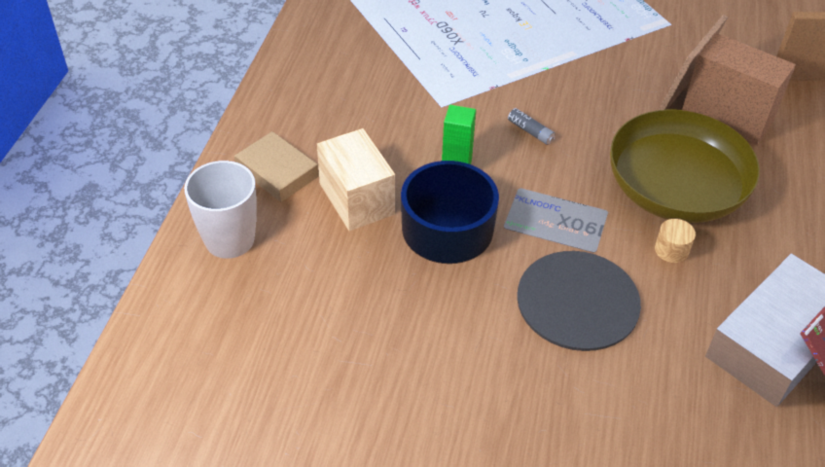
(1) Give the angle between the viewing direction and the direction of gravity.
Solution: 41°
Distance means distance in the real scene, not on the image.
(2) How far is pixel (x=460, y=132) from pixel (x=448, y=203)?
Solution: 67 millimetres
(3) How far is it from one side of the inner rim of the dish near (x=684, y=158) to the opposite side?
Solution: 134 millimetres
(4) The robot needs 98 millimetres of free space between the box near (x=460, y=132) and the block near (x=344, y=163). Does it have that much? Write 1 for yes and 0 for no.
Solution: 0
